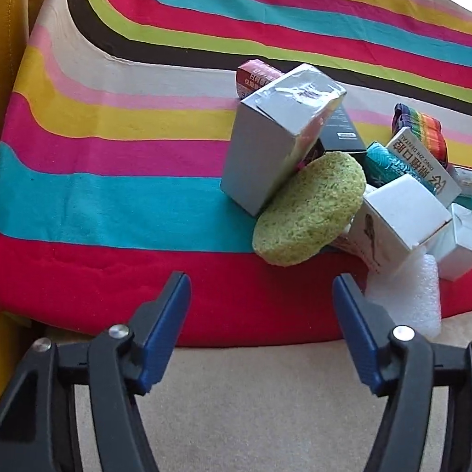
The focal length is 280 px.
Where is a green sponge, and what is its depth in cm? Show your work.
Location: (308, 213)
Edges: (266, 260), (355, 160)
Apparent size = sqrt((355 - 266)^2 + (260 - 160)^2) = 134 px
True size ≈ 7.2 cm
Depth = focal length * true size / apparent size = 280 * 7.2 / 134 = 15.0 cm
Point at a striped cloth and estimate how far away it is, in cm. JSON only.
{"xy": [109, 199], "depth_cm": 19.6}
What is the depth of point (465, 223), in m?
0.17
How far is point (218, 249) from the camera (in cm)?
18.6
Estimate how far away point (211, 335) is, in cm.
15.3
